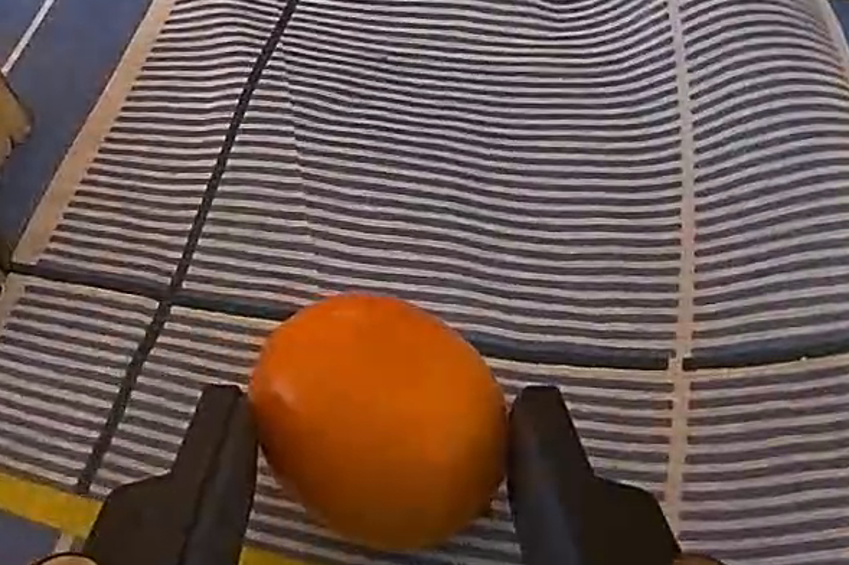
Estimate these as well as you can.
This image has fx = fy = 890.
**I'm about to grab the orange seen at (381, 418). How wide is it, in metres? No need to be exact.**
0.04 m

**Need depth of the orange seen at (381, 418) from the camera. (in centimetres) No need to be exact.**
11 cm

